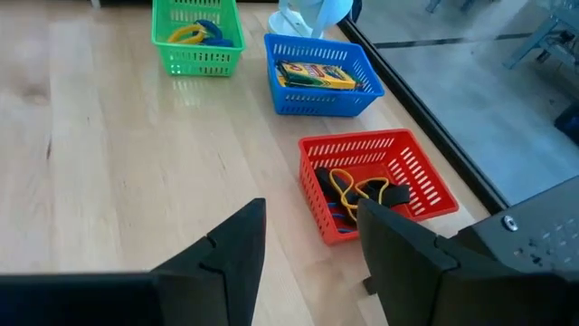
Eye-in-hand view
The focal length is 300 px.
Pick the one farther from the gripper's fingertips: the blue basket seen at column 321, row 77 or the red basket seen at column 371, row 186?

The blue basket

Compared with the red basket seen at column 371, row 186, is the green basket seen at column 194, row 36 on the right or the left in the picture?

Left

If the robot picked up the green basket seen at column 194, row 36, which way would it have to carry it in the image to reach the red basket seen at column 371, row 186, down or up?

Down

